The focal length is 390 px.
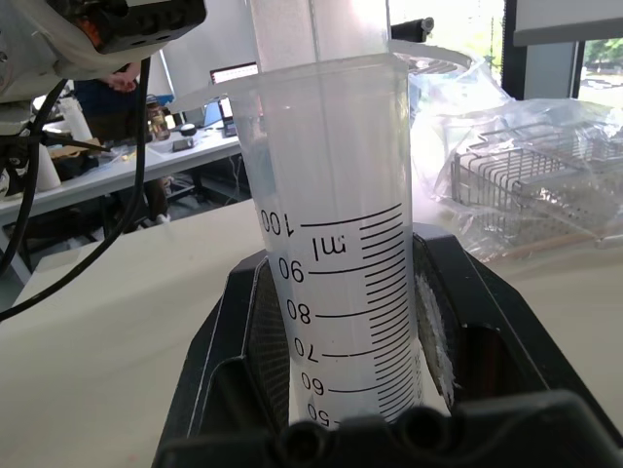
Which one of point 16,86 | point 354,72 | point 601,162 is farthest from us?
point 601,162

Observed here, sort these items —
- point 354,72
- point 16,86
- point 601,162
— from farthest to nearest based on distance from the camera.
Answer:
1. point 601,162
2. point 16,86
3. point 354,72

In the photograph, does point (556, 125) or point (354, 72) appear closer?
point (354, 72)

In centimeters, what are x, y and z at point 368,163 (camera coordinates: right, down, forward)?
(1.2, -1.3, 7.3)

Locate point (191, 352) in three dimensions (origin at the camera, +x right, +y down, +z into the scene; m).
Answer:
(-0.020, 0.020, 0.065)

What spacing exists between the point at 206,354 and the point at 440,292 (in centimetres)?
4.2

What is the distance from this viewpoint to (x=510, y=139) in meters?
0.410

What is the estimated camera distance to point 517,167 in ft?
1.222

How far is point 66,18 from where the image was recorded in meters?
0.151

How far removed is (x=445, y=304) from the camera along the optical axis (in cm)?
6.5

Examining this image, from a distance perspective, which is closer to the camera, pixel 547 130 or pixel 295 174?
pixel 295 174

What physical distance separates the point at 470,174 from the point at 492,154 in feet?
0.094

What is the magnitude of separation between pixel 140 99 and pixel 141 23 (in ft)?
0.361

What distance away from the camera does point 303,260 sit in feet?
0.253

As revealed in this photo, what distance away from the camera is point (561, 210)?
348mm

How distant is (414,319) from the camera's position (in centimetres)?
8.8

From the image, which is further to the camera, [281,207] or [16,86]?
[16,86]

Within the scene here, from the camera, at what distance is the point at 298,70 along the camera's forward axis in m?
0.067

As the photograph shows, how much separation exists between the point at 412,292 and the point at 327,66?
0.050 meters

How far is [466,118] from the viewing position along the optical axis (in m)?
0.450

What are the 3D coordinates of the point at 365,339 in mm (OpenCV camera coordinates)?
(13, 23, 82)

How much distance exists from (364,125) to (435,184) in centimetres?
43.8

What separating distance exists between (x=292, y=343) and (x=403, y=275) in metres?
0.030
